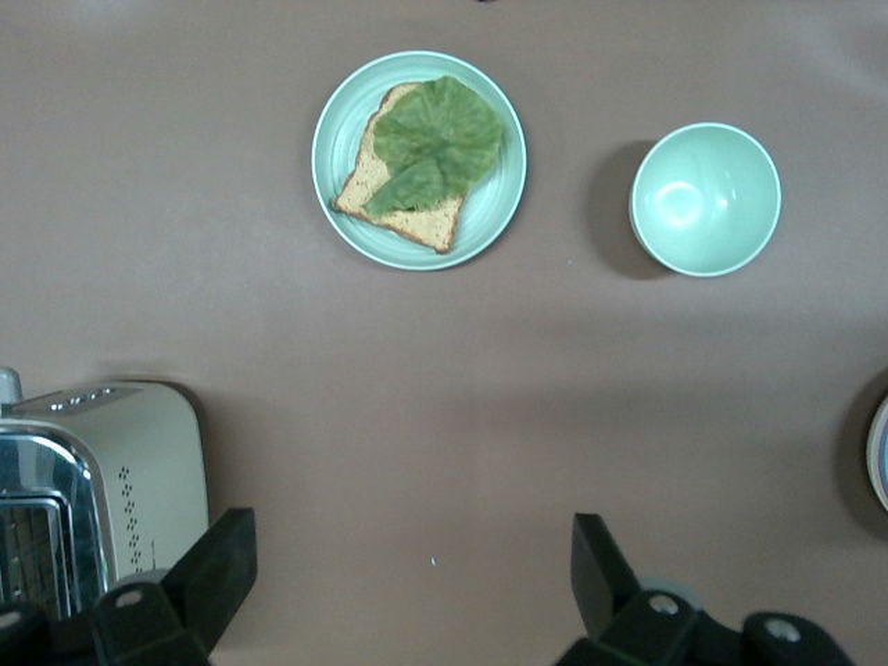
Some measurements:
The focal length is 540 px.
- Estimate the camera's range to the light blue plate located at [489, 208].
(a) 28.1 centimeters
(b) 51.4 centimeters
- b
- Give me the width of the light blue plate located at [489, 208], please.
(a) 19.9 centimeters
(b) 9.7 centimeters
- a
